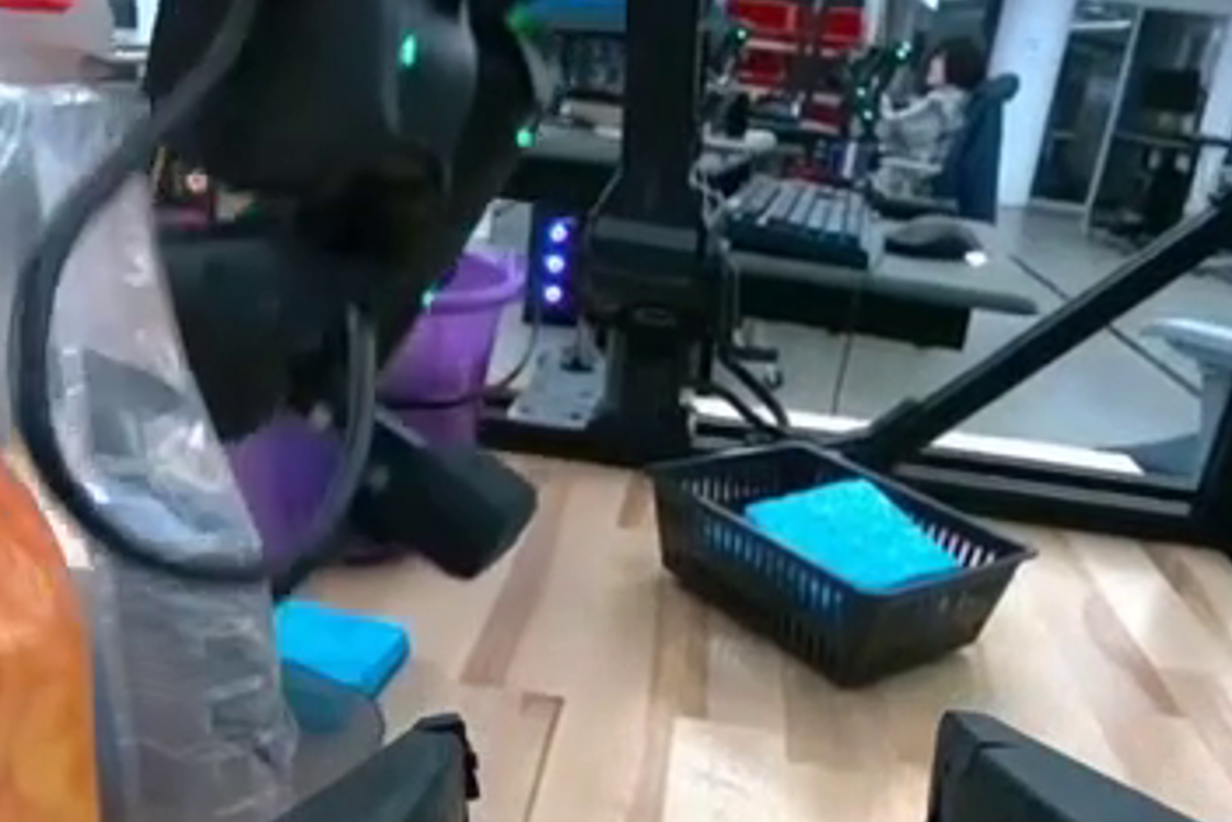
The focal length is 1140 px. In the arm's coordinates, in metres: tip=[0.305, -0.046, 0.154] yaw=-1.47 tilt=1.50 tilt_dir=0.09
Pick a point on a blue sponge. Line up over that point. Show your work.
Blue sponge: pixel (344, 645)
Going straight down, the gripper lands: below the picture
Offset right in the picture ≈ -0.097 m
Offset up in the picture ≈ 0.297 m
Picture right, in the arm's axes = (cos(yaw), sin(yaw)) = (cos(-1.47), sin(-1.47)) = (0.101, -0.995)
Picture up, in the arm's axes = (-sin(yaw), cos(yaw)) = (0.995, 0.101)
Move = offset right × picture right + offset up × picture up = -0.097 × (0.101, -0.995) + 0.297 × (0.995, 0.101) = (0.286, 0.127) m
Goal = tip + move = (0.305, -0.046) + (0.286, 0.127) = (0.591, 0.081) m
Length of the move = √(0.286² + 0.127²) = 0.313 m
Already lined up (within 0.02 m)? 0.313 ≥ 0.02, so no
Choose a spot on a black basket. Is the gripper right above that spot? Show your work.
Black basket: pixel (859, 634)
Going straight down, the gripper lands: below the picture
Offset right in the picture ≈ 0.111 m
Offset up in the picture ≈ 0.329 m
Picture right, in the arm's axes = (cos(yaw), sin(yaw)) = (cos(-1.47), sin(-1.47)) = (0.101, -0.995)
Picture up, in the arm's axes = (-sin(yaw), cos(yaw)) = (0.995, 0.101)
Move = offset right × picture right + offset up × picture up = 0.111 × (0.101, -0.995) + 0.329 × (0.995, 0.101) = (0.339, -0.077) m
Goal = tip + move = (0.305, -0.046) + (0.339, -0.077) = (0.644, -0.123) m
Length of the move = √(0.339² + (-0.077)²) = 0.348 m
Lined up (within 0.02 m)? 0.348 ≥ 0.02, so no
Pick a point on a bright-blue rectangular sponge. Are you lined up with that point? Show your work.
Bright-blue rectangular sponge: pixel (834, 519)
Going straight down, the gripper lands: below the picture
Offset right in the picture ≈ 0.109 m
Offset up in the picture ≈ 0.402 m
Picture right, in the arm's axes = (cos(yaw), sin(yaw)) = (cos(-1.47), sin(-1.47)) = (0.101, -0.995)
Picture up, in the arm's axes = (-sin(yaw), cos(yaw)) = (0.995, 0.101)
Move = offset right × picture right + offset up × picture up = 0.109 × (0.101, -0.995) + 0.402 × (0.995, 0.101) = (0.411, -0.068) m
Goal = tip + move = (0.305, -0.046) + (0.411, -0.068) = (0.716, -0.114) m
Length of the move = √(0.411² + (-0.068)²) = 0.417 m
Lined up (within 0.02 m)? 0.417 ≥ 0.02, so no
